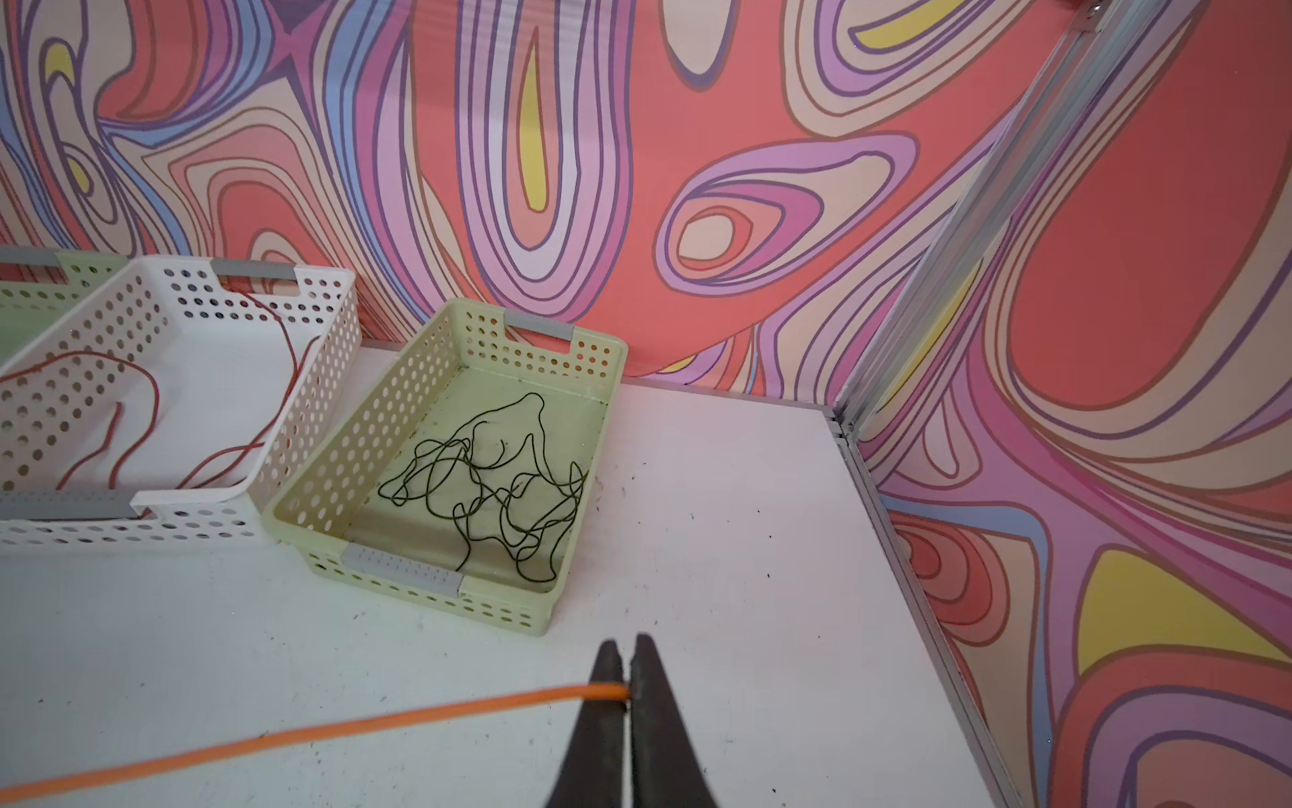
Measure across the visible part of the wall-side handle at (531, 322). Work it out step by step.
Physical size: about 8.0 cm
Endpoints: (504, 316), (572, 333)
Apparent size = sqrt((572 - 504)^2 + (333 - 316)^2) = 70 px
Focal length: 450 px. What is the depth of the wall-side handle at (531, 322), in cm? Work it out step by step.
Distance = focal length * physical size / apparent size = 450 * 8.0 / 70 = 51.4 cm
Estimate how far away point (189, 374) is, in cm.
47.9
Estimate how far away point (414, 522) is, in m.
0.405
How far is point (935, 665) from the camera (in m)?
0.400
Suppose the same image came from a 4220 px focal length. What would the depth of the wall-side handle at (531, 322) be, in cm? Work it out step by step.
Distance = focal length * physical size / apparent size = 4220 * 8.0 / 70 = 482.3 cm
